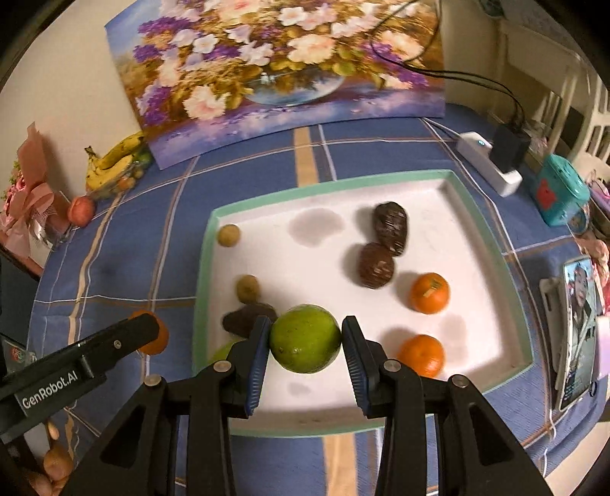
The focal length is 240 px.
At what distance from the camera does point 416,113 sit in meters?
0.33

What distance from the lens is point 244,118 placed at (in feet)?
1.13

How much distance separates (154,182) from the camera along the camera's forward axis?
0.38m

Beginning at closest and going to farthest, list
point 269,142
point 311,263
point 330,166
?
point 311,263 → point 330,166 → point 269,142

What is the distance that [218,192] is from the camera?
30.8 cm

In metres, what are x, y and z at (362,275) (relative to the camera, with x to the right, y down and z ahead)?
(0.049, 0.012, 0.193)

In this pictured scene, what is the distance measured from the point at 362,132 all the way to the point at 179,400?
0.39 meters

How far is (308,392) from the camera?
0.562 ft

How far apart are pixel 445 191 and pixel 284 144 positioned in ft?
0.82

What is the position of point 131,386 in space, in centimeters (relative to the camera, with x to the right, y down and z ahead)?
(-20.3, 14.7, 19.1)

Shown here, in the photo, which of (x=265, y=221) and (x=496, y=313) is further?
(x=265, y=221)

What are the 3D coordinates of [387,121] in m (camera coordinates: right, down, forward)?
(0.147, -0.249, 0.342)

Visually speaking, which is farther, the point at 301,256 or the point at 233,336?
the point at 301,256

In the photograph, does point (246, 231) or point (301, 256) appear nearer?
point (301, 256)

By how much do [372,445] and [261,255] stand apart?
8.26 inches

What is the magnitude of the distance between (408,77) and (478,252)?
321 mm

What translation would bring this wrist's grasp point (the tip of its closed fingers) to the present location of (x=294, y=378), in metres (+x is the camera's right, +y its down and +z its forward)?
(-0.010, 0.061, 0.050)

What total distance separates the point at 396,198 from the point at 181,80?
0.40 meters

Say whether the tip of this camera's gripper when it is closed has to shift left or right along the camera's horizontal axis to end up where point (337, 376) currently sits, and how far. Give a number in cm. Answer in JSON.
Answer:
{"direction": "right", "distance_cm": 2.6}

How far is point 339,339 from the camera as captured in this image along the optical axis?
11.2cm

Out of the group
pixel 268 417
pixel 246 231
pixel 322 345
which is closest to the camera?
pixel 322 345

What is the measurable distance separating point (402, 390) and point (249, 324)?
0.456 feet

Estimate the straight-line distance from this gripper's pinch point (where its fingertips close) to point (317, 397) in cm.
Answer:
8.4

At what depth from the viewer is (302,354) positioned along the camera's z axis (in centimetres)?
10.1

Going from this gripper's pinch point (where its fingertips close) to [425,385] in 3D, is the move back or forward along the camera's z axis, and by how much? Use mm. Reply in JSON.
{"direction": "back", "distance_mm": 58}

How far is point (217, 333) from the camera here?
0.680 feet

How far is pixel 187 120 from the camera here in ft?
1.09
